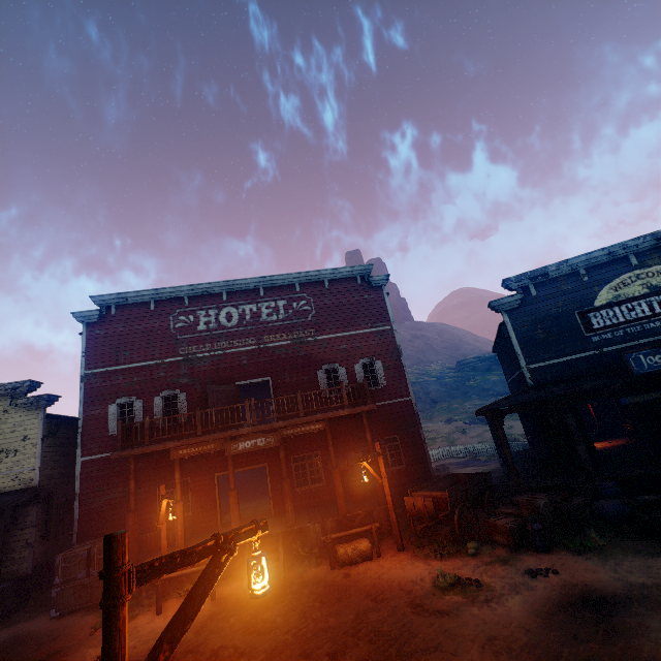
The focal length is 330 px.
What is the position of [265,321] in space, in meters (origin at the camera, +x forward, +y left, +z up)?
(17.86, 3.49, 0.47)

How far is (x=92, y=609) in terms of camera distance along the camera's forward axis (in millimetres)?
10859

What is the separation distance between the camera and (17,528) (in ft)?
44.8

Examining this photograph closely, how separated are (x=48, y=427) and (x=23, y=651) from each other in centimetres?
899

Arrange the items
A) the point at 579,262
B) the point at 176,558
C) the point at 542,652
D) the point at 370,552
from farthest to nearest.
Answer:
the point at 579,262 > the point at 370,552 > the point at 542,652 > the point at 176,558

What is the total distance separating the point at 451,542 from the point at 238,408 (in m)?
10.5

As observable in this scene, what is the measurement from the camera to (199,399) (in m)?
16.2

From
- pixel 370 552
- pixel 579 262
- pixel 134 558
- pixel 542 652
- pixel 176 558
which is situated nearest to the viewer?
pixel 176 558

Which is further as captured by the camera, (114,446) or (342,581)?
(114,446)

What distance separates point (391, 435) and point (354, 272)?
30.2ft

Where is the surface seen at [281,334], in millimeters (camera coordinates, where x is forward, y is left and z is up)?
(17734, 2632, -194)

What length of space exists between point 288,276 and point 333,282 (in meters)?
2.57

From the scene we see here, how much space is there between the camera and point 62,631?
968 centimetres

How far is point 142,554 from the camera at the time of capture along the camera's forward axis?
1284cm

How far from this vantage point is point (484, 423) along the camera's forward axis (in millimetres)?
39125

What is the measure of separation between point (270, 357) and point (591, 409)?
1813 cm

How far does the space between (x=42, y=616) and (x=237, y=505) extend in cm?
708

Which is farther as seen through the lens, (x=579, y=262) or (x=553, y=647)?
(x=579, y=262)

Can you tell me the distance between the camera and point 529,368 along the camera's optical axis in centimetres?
1373

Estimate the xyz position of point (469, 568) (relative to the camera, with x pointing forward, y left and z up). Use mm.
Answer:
(8578, -3605, -6179)

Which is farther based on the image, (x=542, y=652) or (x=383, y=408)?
(x=383, y=408)

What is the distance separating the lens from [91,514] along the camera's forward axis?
46.5 feet

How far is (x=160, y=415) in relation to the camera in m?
15.7
